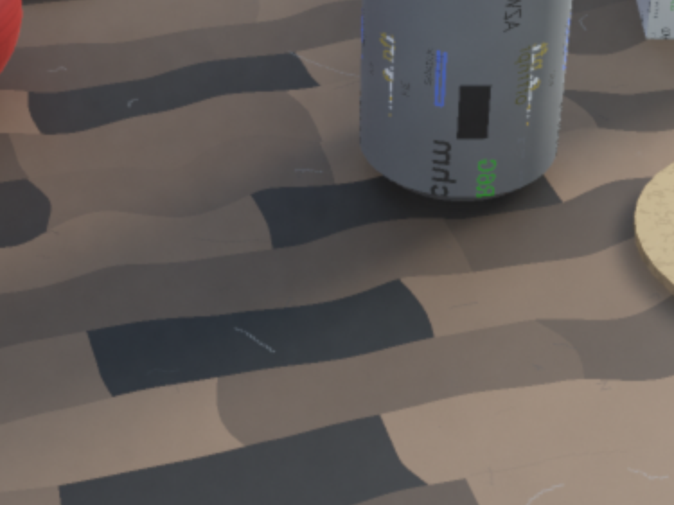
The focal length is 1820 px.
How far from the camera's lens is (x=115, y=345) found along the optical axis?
1.774ft

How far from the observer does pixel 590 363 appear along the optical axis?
0.537 m

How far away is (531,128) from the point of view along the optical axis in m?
0.585

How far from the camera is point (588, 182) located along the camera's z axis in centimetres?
61.0

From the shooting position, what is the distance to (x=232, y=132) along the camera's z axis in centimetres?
63.2
